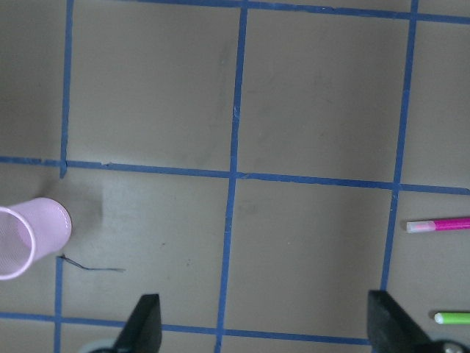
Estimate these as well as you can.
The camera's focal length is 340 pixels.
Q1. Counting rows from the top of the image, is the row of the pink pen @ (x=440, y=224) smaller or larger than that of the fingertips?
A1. The row number is smaller for the pink pen @ (x=440, y=224).

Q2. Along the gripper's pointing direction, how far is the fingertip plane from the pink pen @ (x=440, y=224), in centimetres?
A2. 32.7 centimetres or so.

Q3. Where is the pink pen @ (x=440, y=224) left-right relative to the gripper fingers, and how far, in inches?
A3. Probably 11.0 inches to the right.

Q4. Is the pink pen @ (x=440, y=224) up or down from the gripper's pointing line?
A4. It's down.

